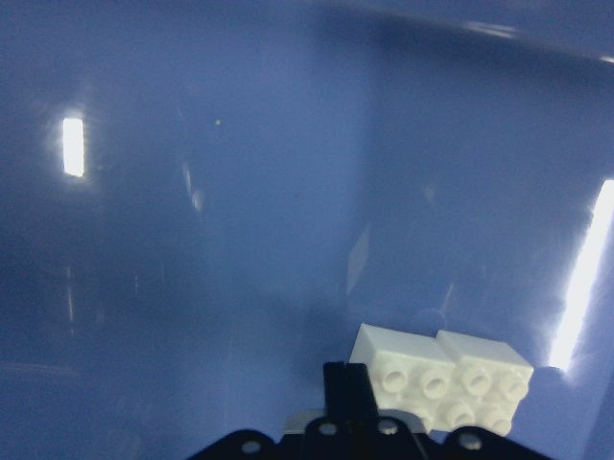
The point at (283, 247) lies at roughly 6.2 in from the camera.
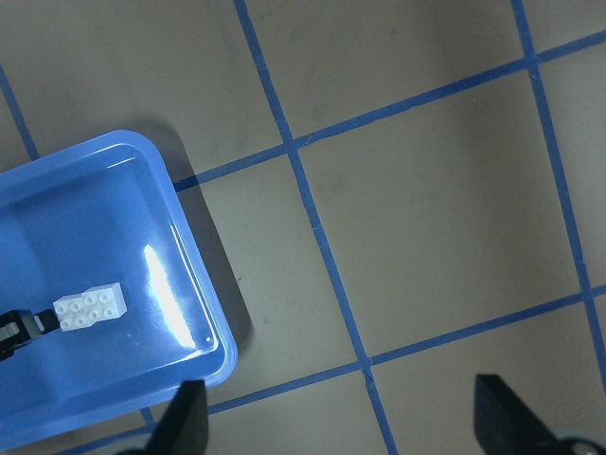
The tray @ (95, 238) lies at roughly 17.8 in from the camera.
